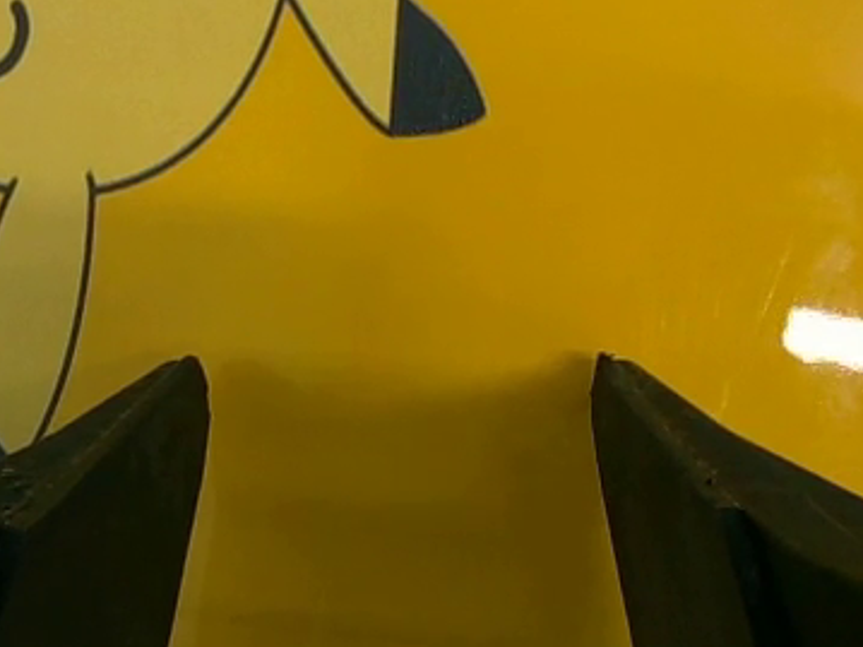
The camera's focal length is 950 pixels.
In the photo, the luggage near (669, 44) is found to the right of the gripper.
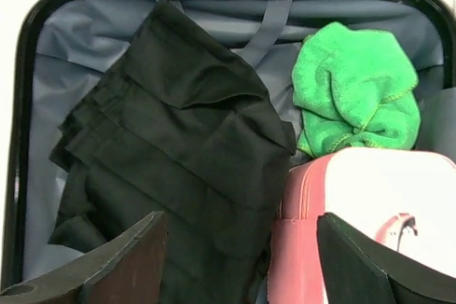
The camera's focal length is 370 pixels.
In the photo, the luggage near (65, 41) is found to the left of the gripper.
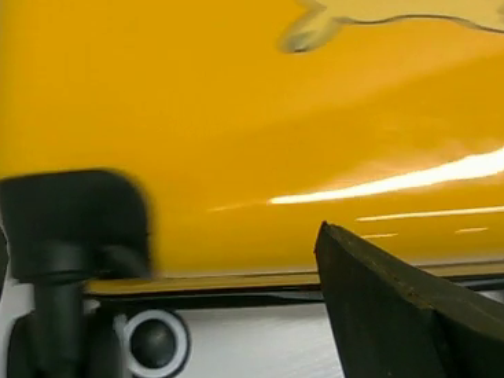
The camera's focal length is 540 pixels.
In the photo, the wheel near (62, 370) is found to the left of the gripper.
